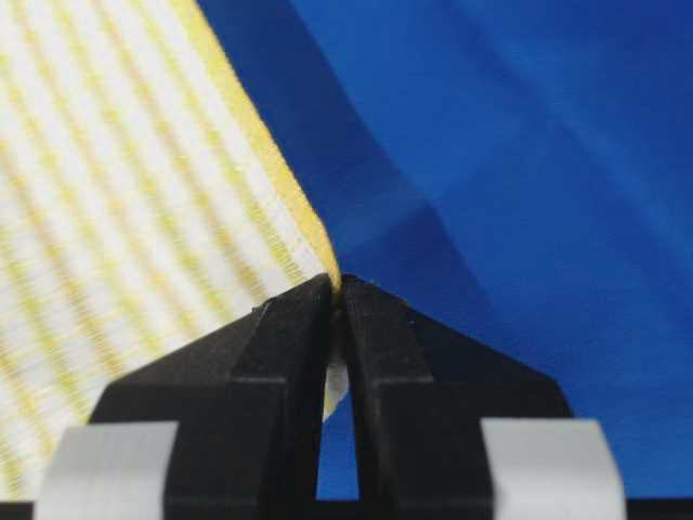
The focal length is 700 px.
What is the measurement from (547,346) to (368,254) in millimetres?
59

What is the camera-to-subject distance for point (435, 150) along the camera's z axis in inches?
8.79

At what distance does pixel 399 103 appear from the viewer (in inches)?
9.05

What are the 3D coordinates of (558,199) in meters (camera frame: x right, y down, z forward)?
(0.066, -0.021, 0.215)

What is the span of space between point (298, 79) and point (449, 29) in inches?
2.11

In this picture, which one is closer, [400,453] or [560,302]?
[400,453]

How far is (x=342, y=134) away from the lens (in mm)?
230

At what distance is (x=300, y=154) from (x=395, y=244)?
0.146 feet

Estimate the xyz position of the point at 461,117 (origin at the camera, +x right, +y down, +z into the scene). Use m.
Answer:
(0.038, -0.049, 0.226)

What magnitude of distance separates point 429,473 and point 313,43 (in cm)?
19.5

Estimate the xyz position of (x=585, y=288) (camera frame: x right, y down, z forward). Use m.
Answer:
(0.071, 0.005, 0.206)

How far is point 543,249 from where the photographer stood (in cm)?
21.1

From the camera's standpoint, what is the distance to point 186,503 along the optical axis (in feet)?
0.22

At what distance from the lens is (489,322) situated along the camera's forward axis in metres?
0.20

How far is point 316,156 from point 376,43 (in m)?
0.04

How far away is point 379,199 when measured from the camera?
22.0 cm

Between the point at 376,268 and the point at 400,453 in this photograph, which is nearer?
the point at 400,453

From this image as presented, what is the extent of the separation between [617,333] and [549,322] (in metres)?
0.02

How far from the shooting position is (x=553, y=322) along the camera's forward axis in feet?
0.67

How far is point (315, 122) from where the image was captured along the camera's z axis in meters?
0.23
